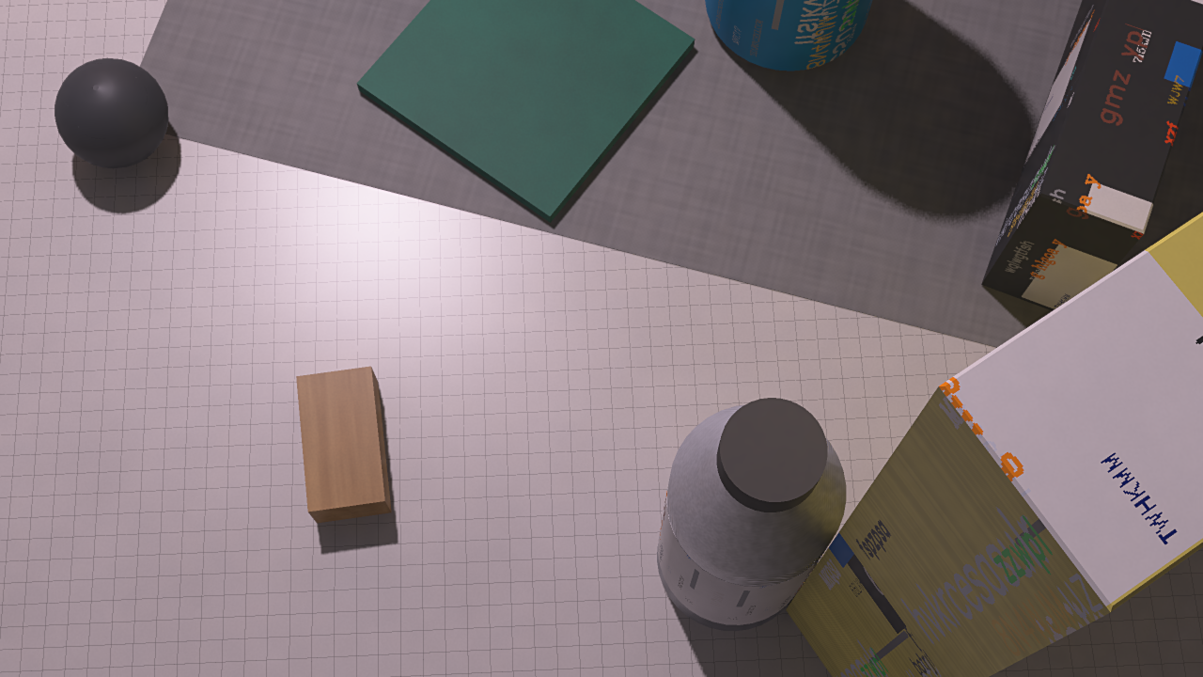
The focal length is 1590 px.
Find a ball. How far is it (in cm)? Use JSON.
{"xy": [111, 113], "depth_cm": 60.1}
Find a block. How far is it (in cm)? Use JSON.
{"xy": [343, 445], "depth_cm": 58.1}
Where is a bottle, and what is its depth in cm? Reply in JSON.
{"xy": [748, 512], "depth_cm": 45.6}
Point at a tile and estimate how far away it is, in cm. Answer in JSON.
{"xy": [527, 86], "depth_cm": 64.3}
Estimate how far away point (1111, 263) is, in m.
0.56
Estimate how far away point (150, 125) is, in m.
0.61
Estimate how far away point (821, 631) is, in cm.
54.5
